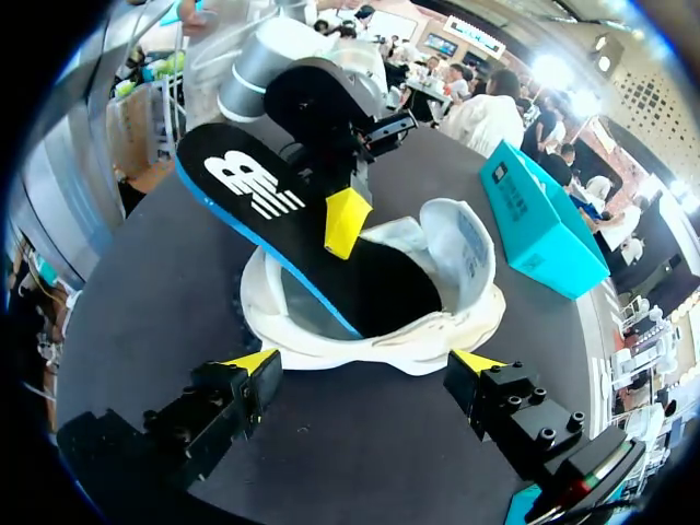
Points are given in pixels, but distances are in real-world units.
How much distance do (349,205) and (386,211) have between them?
223mm

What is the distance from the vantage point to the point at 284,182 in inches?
4.74

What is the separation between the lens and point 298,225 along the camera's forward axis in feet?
0.388

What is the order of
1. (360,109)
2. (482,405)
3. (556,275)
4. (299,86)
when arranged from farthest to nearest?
(556,275) → (360,109) → (299,86) → (482,405)

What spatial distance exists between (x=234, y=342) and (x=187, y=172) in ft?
0.559

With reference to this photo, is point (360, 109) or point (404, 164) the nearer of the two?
point (360, 109)

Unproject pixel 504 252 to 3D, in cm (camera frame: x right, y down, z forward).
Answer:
(28.2, -3.4, 40.4)

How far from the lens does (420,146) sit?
558 mm

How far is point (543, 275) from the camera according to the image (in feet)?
1.240

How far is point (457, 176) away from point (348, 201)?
0.498 metres

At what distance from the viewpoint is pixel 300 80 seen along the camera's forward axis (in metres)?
0.123

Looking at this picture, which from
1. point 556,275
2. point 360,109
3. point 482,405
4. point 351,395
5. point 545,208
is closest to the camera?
point 482,405

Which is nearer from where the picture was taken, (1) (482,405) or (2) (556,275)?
(1) (482,405)

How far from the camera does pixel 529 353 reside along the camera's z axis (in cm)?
28.7

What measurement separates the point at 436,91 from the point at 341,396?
2647 mm

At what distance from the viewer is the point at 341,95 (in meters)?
0.140

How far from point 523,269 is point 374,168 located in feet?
1.165

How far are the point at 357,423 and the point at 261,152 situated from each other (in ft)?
0.755

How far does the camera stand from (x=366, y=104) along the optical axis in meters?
0.166

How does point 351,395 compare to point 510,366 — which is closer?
point 510,366

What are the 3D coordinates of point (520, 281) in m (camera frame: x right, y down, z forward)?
(0.299, 0.024, 0.373)

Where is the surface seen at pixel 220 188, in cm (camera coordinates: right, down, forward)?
(-6.3, -3.5, 8.1)

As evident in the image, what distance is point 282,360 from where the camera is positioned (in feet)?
0.547
